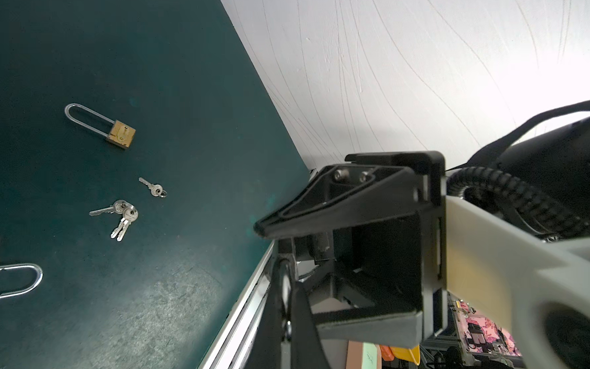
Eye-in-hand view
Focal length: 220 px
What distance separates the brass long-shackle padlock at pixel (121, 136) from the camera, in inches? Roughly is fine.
11
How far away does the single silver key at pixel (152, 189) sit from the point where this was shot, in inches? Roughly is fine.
12
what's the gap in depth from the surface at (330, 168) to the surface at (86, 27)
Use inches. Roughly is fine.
5
